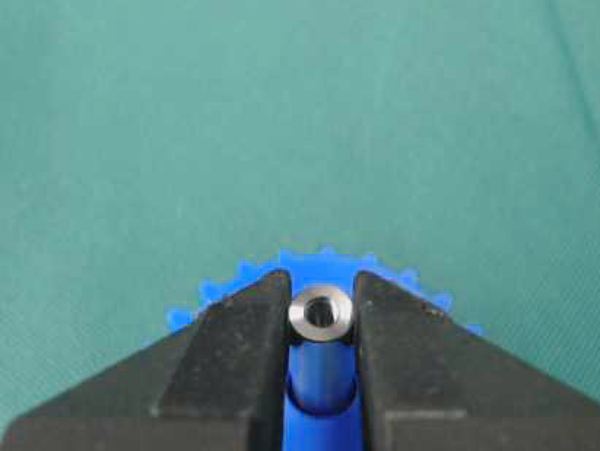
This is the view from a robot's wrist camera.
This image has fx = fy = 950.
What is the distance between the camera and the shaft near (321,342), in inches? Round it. 5in
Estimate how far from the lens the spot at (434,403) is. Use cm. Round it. 10cm
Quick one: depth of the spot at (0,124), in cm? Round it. 27cm
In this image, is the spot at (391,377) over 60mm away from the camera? Yes
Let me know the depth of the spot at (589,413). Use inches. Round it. 4in
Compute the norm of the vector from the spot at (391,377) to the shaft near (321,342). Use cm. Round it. 3cm
